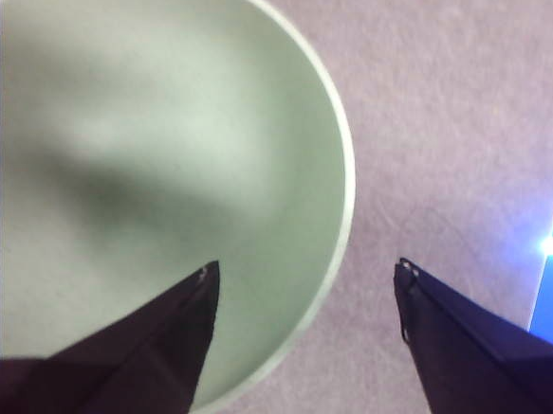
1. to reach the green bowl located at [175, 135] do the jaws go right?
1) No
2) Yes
1
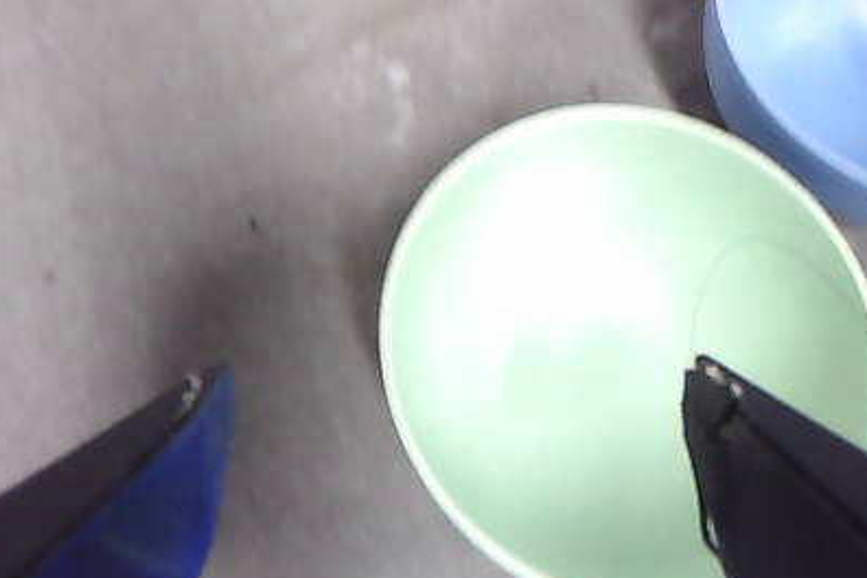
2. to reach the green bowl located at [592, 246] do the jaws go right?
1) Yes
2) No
1
